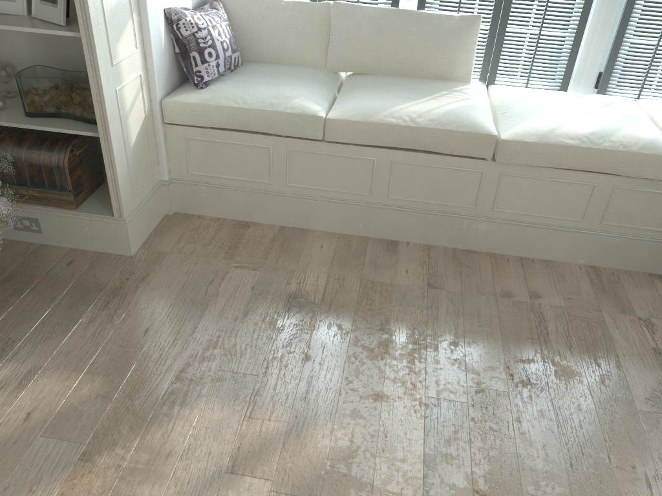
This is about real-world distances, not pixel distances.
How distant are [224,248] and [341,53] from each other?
3.99 feet

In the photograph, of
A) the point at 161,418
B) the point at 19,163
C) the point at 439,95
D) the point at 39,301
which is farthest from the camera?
the point at 439,95

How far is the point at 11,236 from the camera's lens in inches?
107

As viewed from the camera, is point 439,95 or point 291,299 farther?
point 439,95

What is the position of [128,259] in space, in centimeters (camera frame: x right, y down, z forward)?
(-94, 5, 265)

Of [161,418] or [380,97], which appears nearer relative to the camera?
[161,418]

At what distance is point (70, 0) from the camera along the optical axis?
246 centimetres

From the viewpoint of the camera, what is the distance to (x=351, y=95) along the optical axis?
2.82m

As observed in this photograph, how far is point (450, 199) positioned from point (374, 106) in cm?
57

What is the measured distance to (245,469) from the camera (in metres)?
1.78

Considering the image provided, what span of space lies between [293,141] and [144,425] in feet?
4.69

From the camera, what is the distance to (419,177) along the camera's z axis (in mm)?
2709

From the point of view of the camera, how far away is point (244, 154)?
2784 millimetres

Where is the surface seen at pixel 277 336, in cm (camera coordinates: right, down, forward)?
(-21, 35, 228)

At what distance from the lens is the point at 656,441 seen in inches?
76.9

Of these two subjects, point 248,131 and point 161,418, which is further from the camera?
point 248,131

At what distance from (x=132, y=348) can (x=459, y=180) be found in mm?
1609

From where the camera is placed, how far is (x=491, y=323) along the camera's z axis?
7.92 ft

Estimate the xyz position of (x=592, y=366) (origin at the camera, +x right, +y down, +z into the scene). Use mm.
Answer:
(1019, 462, 2234)

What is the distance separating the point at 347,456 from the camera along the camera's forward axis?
184cm

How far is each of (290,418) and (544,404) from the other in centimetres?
91

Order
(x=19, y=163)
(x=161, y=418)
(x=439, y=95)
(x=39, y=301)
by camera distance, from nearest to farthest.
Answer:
(x=161, y=418) < (x=39, y=301) < (x=19, y=163) < (x=439, y=95)

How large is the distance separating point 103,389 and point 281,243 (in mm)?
1117
